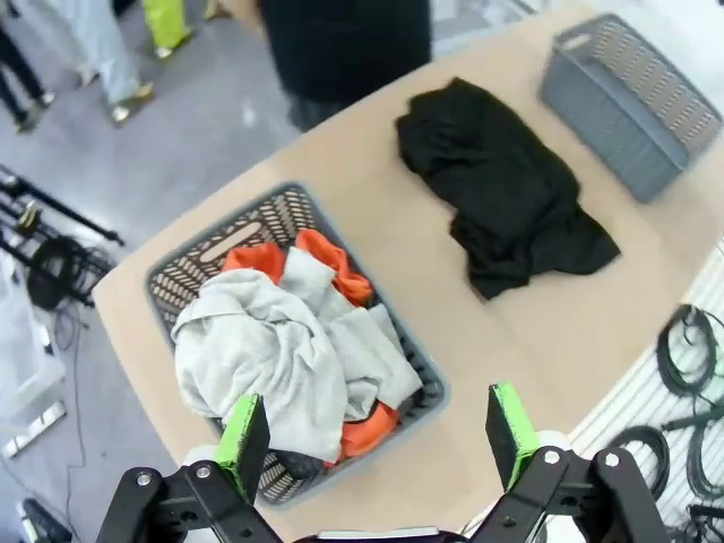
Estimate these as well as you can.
Quick one: depth of the spot at (x=178, y=225)? Give it in centimetres. Round it. Reply in plain English.
Depth: 59 cm.
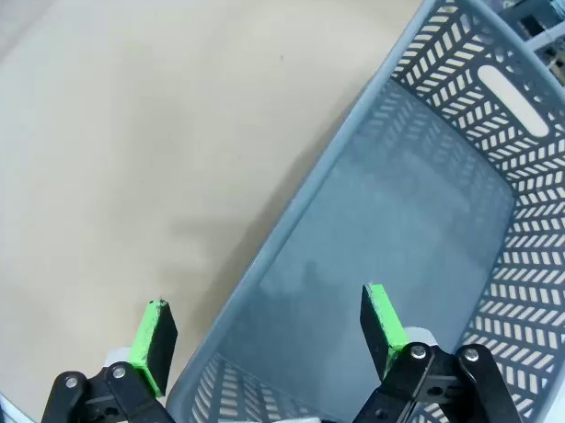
Quick one: depth of the spot at (x=324, y=75)? Give it in centimetres. Round it. Reply in plain English.
Depth: 28 cm.
